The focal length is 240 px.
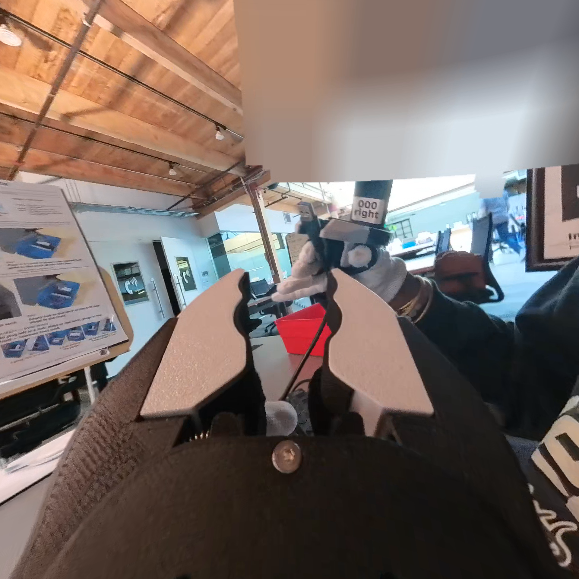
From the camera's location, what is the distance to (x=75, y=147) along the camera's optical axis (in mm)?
3440

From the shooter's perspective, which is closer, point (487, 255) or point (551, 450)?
point (551, 450)

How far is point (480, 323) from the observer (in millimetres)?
316

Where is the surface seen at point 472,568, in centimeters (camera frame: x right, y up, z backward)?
(2.8, -4.2, -3.7)

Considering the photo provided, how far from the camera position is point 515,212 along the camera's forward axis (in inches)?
164.84

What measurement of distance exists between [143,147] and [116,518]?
4.963m

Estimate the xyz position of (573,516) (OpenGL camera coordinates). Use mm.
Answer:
(186, -148, -159)

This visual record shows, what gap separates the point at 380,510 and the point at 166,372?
6.1cm

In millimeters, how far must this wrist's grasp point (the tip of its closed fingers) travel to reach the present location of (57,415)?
2136

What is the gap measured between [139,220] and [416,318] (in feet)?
19.082

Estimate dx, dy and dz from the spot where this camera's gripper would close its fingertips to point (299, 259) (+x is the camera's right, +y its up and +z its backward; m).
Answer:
(0.012, 0.022, -0.113)

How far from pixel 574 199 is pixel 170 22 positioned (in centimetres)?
332.6

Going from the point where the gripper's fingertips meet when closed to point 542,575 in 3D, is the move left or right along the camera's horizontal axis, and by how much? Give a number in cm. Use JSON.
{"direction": "right", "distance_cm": 4.1}

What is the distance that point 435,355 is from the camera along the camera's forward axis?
0.250 feet

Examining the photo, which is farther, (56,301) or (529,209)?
(56,301)

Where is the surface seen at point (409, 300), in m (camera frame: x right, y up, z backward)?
(0.156, -0.015, -0.316)

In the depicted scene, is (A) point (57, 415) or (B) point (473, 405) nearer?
(B) point (473, 405)

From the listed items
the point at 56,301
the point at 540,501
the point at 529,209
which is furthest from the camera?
the point at 56,301

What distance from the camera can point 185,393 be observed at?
2.57 inches

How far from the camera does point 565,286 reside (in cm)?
24.8

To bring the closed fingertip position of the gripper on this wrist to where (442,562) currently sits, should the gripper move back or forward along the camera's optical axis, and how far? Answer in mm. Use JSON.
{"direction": "back", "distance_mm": 106}

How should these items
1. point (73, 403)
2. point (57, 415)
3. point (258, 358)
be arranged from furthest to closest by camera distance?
point (73, 403)
point (57, 415)
point (258, 358)

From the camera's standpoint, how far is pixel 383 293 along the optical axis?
308mm

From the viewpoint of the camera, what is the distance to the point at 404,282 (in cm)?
31.2

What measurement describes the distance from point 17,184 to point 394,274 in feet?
2.684

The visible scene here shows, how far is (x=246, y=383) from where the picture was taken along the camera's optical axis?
0.071 metres

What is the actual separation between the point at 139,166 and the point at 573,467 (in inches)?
217.18
